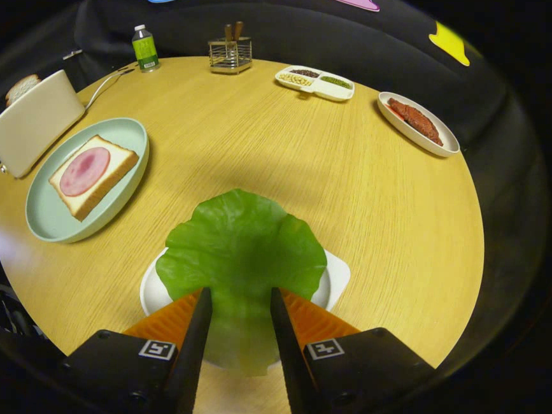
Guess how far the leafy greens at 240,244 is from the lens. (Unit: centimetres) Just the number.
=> 16.1
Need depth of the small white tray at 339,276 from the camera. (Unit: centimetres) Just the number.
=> 16.5
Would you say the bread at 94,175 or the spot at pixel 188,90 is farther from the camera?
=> spot at pixel 188,90
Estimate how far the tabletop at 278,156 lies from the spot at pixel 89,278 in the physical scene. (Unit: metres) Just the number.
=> 0.267
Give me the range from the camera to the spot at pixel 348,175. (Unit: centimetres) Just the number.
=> 23.6
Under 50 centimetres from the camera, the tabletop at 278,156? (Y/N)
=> Y
